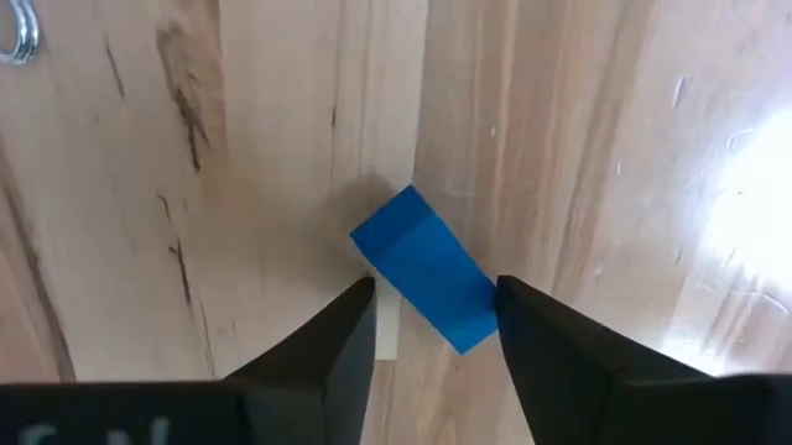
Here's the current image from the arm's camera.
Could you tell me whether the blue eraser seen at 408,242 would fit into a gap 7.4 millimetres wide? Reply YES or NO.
NO
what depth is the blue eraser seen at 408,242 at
89 millimetres, roughly.
